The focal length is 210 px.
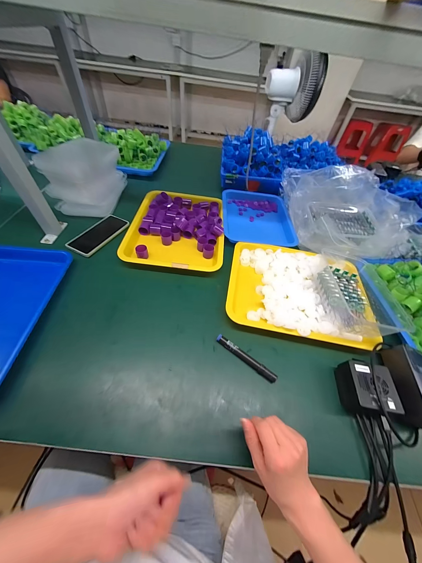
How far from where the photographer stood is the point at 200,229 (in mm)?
593

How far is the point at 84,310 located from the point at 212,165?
0.799 m

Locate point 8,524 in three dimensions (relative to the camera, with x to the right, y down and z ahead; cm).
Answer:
(-19.0, 22.7, 19.2)

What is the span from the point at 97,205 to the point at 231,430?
0.652m

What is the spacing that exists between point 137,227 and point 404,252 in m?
0.814

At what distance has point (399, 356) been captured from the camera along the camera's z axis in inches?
15.53

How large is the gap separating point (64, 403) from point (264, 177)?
2.688 ft

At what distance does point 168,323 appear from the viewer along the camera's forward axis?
437 mm

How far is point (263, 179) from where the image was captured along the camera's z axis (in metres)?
0.729

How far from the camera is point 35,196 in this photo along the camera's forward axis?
0.466m

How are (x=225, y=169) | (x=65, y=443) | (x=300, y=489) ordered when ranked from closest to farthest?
1. (x=300, y=489)
2. (x=65, y=443)
3. (x=225, y=169)

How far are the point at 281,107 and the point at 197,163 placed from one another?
0.623 meters

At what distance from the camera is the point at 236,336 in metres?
0.433

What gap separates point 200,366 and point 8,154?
55.2 cm

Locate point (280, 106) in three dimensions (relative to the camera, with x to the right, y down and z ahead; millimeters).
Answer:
(362, -918, 1074)

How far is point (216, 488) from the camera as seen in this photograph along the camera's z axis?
479mm

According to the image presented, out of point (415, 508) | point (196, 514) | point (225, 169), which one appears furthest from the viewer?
point (415, 508)

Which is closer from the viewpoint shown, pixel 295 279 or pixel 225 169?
pixel 295 279

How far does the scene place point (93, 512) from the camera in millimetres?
203

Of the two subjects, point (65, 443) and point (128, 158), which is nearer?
point (65, 443)

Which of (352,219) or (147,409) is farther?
(352,219)

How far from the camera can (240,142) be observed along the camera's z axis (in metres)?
0.781

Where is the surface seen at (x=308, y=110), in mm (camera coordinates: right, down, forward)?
(483, -848, 1017)
